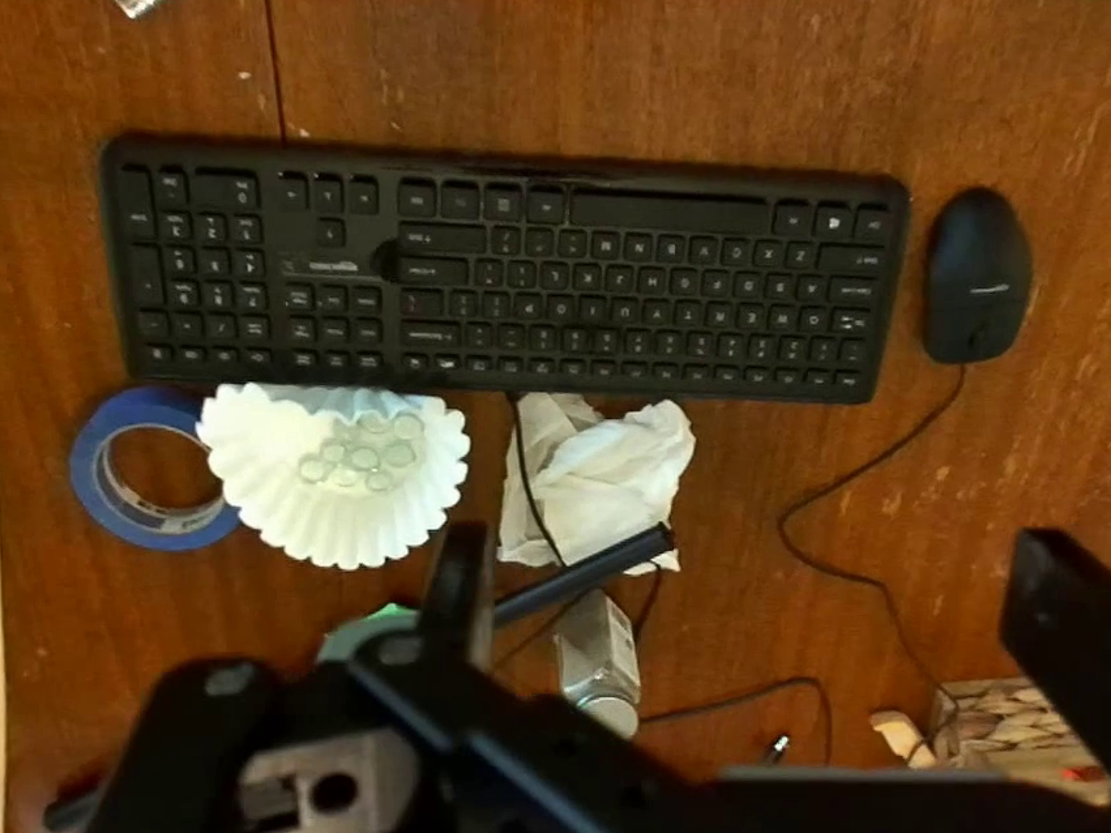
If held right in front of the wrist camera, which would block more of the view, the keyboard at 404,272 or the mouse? the keyboard
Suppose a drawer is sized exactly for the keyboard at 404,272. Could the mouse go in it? yes
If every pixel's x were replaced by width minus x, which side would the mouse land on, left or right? left
